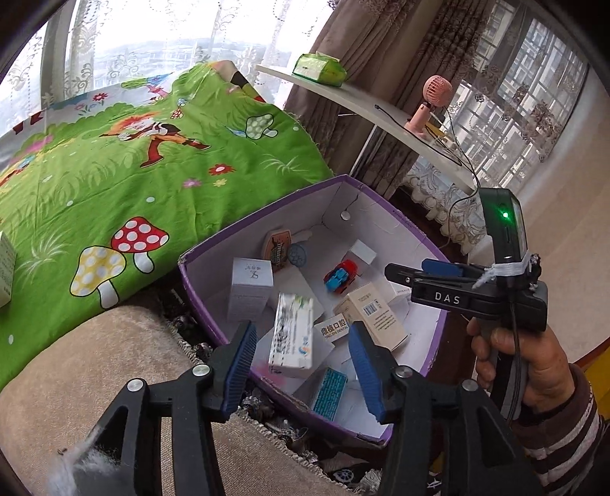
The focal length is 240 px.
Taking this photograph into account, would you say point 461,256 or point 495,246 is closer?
point 495,246

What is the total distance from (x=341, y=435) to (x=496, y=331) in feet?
0.505

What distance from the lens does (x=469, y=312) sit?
143 millimetres

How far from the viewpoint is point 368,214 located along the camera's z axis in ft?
1.269

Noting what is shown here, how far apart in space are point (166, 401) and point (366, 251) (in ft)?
1.224

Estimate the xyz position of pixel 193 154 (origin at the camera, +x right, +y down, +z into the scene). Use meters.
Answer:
(-0.158, -0.161, 0.294)

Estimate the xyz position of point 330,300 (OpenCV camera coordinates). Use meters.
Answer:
(0.045, 0.055, 0.350)

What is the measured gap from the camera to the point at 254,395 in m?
0.179

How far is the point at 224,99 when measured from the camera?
36.1 centimetres

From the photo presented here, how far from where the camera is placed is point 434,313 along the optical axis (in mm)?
288

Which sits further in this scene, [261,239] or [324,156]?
[324,156]

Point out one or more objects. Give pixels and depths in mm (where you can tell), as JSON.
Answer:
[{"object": "beige cushion", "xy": [95, 362]}, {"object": "pink fan", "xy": [426, 103], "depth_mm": 434}, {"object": "green cartoon sheet", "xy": [133, 171], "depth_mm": 237}, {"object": "white toothpaste carton", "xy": [291, 332]}, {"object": "white shelf", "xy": [362, 102]}, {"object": "purple box", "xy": [267, 214], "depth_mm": 267}]

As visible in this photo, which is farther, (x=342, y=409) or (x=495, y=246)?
(x=342, y=409)

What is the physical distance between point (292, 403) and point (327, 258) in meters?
0.280

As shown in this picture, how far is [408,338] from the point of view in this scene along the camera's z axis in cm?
30.9

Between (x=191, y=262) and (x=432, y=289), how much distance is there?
207 mm

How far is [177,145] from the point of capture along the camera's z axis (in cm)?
30.3

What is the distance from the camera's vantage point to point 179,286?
21.3cm
